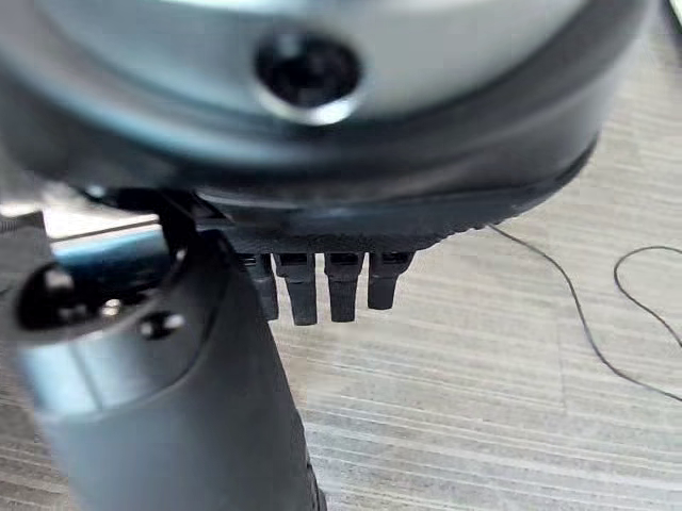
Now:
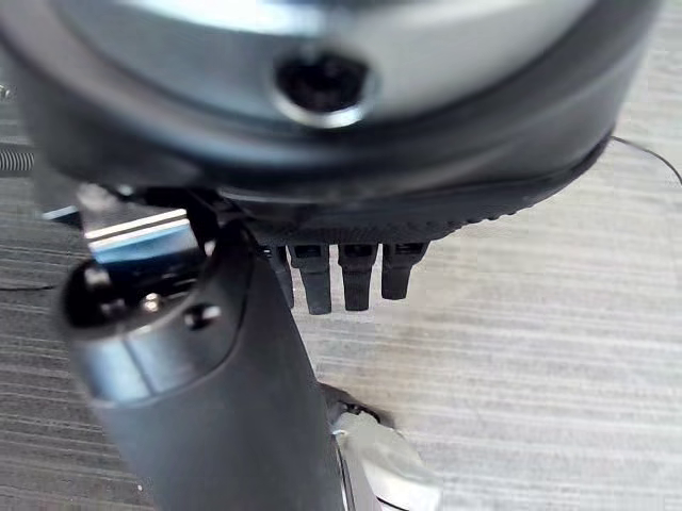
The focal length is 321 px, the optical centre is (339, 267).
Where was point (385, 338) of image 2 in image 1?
hidden
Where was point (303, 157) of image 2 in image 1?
moved
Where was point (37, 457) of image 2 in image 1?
out of view
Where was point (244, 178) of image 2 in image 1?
on the gripper
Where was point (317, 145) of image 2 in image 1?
moved
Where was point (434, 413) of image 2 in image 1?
hidden
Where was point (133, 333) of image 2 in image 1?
moved
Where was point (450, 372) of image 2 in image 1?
hidden
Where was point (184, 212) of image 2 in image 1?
moved
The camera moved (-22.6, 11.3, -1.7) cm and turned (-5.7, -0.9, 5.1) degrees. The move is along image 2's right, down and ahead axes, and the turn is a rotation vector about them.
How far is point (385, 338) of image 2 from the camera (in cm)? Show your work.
Match in image 1: hidden, so can't triangulate
Estimated depth ≈ 63.7 cm
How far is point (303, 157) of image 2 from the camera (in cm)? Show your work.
Match in image 1: it moved, so can't triangulate
Estimated depth ≈ 5.3 cm
